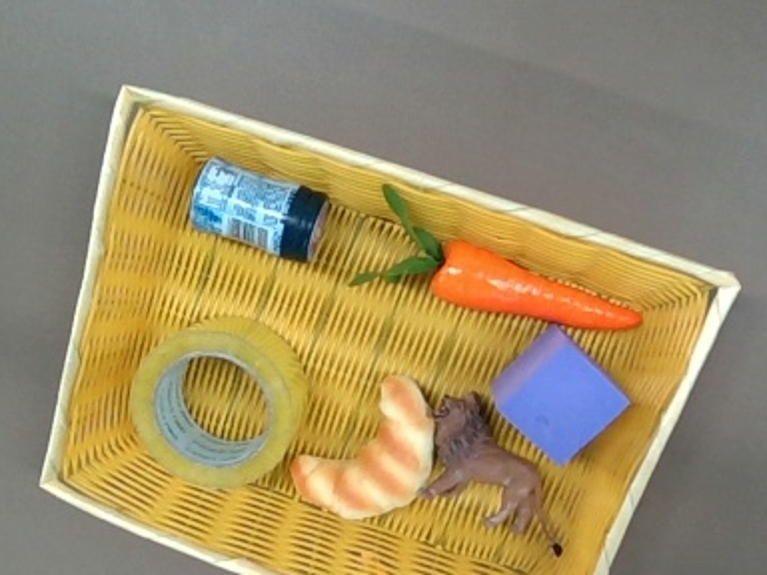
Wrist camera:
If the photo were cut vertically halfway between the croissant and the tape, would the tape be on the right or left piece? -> left
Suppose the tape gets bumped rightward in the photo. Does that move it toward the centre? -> yes
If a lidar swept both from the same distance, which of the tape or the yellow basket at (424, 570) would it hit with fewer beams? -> the tape
